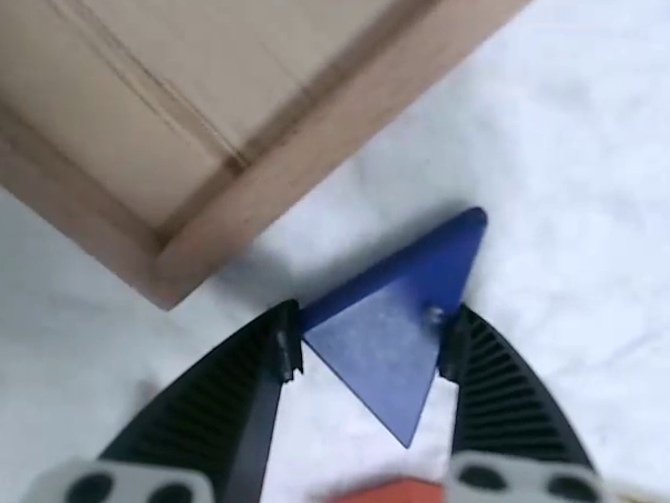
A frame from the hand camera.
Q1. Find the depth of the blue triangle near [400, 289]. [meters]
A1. 0.103 meters

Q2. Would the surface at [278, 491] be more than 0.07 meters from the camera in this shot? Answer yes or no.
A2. yes

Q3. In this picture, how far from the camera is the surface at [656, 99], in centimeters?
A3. 8.5 centimeters

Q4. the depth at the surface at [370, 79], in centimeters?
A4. 8.2 centimeters

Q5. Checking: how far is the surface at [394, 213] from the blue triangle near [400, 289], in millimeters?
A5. 16 millimeters

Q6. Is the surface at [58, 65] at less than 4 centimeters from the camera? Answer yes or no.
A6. no

